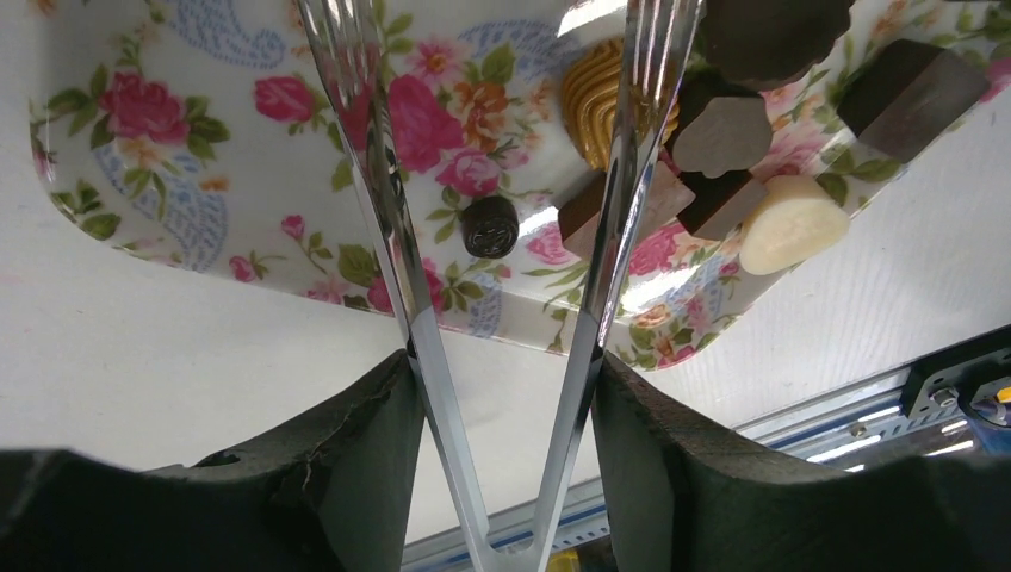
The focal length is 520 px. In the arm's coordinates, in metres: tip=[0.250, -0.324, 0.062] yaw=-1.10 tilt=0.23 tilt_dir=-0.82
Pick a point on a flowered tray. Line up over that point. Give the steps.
Flowered tray: at (194, 169)
Where the gripper would land: (483, 268)
Offset right in the image ≈ -0.072 m
Offset up in the image ≈ 0.049 m
Image right, in the arm's axes = (cos(yaw), sin(yaw)) = (cos(-1.10), sin(-1.10)) = (0.454, -0.891)
Image up, in the arm's axes = (-sin(yaw), cos(yaw)) = (0.891, 0.454)
Move = offset right × image right + offset up × image up = -0.072 × (0.454, -0.891) + 0.049 × (0.891, 0.454) = (0.011, 0.086) m
New position = tip + move = (0.250, -0.324) + (0.011, 0.086) = (0.261, -0.238) m
Length of the move = √(0.011² + 0.086²) = 0.087 m
Lined up to begin with (within 0.02 m)? 0.087 ≥ 0.02, so no
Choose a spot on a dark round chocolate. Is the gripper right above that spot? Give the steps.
Dark round chocolate: at (489, 221)
Where the gripper would land: (483, 268)
Offset right in the image ≈ 0.002 m
Offset up in the image ≈ 0.025 m
Image right, in the arm's axes = (cos(yaw), sin(yaw)) = (cos(-1.10), sin(-1.10)) = (0.454, -0.891)
Image up, in the arm's axes = (-sin(yaw), cos(yaw)) = (0.891, 0.454)
Move = offset right × image right + offset up × image up = 0.002 × (0.454, -0.891) + 0.025 × (0.891, 0.454) = (0.023, 0.010) m
New position = tip + move = (0.250, -0.324) + (0.023, 0.010) = (0.273, -0.314) m
Length of the move = √(0.023² + 0.010²) = 0.025 m
Lined up (within 0.02 m)? 0.025 ≥ 0.02, so no
